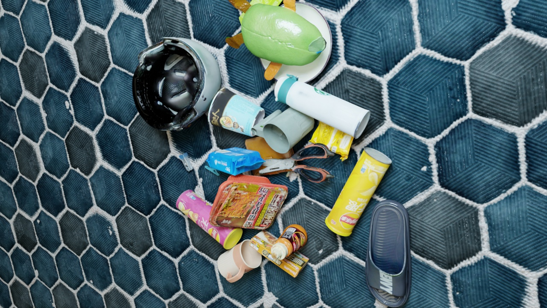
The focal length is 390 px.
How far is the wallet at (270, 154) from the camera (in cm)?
104.4
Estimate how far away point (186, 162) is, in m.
1.170
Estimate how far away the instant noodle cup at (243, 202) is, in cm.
103.6
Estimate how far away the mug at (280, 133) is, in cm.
96.1
